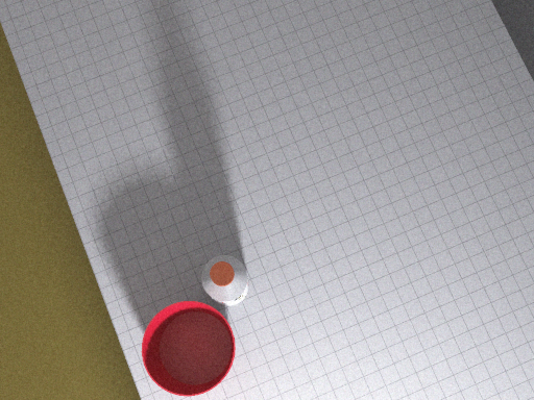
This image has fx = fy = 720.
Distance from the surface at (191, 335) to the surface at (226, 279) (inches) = 8.0
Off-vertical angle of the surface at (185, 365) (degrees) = 90
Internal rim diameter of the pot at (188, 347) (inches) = 4.7
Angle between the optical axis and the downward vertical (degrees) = 12
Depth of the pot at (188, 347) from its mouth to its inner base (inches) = 4.1
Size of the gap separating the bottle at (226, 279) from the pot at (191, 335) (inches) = 0.4
